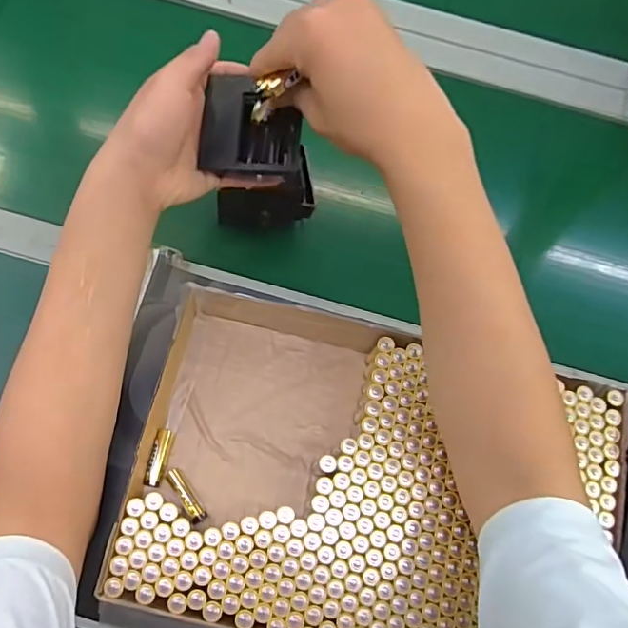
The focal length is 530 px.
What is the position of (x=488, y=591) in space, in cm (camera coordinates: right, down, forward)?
(10.5, 16.8, 30.7)

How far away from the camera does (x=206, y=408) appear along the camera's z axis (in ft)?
1.489

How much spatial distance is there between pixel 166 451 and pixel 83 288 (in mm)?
154

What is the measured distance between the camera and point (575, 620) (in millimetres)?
259

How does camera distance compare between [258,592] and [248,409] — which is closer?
[258,592]

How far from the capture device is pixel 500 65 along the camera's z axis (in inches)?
29.97

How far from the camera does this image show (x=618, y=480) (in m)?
0.427

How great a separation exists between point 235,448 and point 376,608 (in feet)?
0.559

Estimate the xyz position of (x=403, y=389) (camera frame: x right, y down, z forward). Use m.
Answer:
(0.072, 0.064, 0.434)

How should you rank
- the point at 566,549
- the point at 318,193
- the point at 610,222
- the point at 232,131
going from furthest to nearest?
the point at 610,222
the point at 318,193
the point at 232,131
the point at 566,549

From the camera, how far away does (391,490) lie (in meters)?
0.402

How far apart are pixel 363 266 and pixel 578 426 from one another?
25.1 cm

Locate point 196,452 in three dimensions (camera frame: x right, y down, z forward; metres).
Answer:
(-0.102, 0.121, 0.437)

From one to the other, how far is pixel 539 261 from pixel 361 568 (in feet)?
2.196

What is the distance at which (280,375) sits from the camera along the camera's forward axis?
1.565 feet

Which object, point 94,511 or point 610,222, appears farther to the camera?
point 610,222

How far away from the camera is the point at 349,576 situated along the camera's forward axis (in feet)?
1.222

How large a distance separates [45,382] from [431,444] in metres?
0.294

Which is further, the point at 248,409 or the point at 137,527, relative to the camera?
the point at 248,409

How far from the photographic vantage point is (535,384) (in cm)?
34.1

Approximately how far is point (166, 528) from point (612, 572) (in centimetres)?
28.4

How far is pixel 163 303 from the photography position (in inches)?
19.23

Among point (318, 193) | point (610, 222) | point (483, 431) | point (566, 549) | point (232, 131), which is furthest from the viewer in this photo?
point (610, 222)
